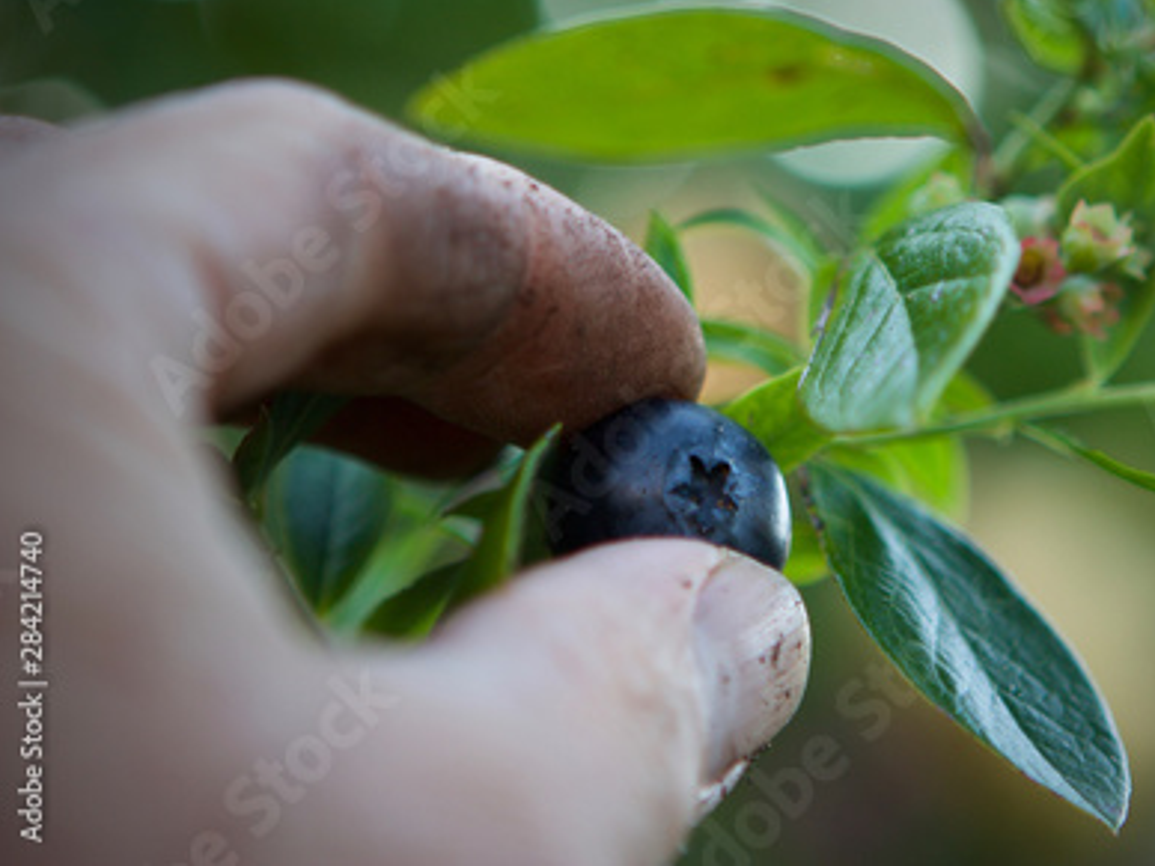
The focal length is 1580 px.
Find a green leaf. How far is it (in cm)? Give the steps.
Location: (692, 90)
Edges: (412, 102), (954, 90)
Span in pixels = √((954 - 412)² + (102 - 90)²) = 542 px
Actual span ≈ 4.3 cm
Depth = focal length × actual span / span in pixels = 1580 × 4.3 / 542 = 12.5 cm
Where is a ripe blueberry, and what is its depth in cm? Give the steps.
Location: (668, 483)
Edges: (549, 474), (787, 492)
Span in pixels = √((787 - 549)² + (492 - 474)²) = 239 px
Actual span ≈ 1.5 cm
Depth = focal length × actual span / span in pixels = 1580 × 1.5 / 239 = 9.9 cm
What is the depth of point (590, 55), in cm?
12.2
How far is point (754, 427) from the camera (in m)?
0.105
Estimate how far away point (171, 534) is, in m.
0.072
